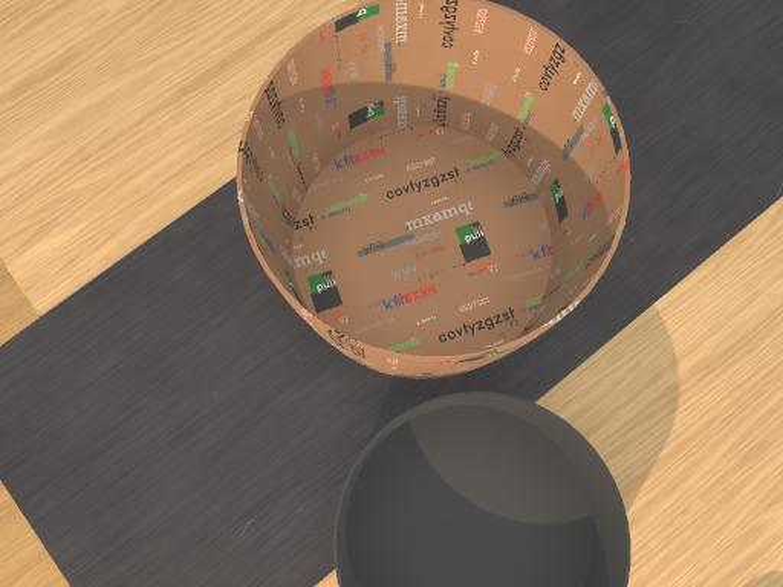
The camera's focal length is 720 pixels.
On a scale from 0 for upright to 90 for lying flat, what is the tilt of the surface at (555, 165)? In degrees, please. 4°
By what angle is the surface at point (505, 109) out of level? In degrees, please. 86°
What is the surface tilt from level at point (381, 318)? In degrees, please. 0°
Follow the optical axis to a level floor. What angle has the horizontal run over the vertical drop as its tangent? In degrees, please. 13°
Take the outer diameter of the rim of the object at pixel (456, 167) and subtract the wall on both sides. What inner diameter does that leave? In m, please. 0.168 metres
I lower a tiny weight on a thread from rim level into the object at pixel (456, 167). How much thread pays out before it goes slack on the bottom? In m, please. 0.120 metres
